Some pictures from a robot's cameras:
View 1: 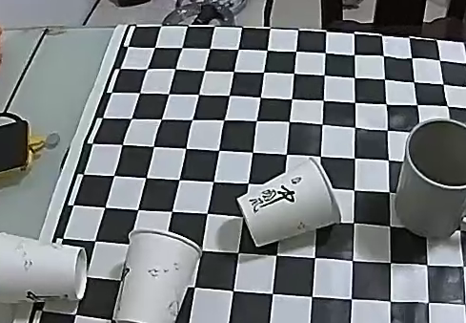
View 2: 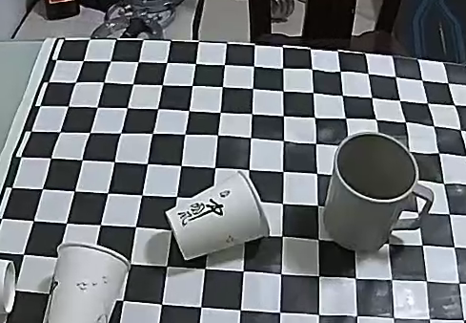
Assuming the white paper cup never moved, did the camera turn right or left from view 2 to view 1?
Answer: left
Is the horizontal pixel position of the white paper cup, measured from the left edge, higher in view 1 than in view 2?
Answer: yes
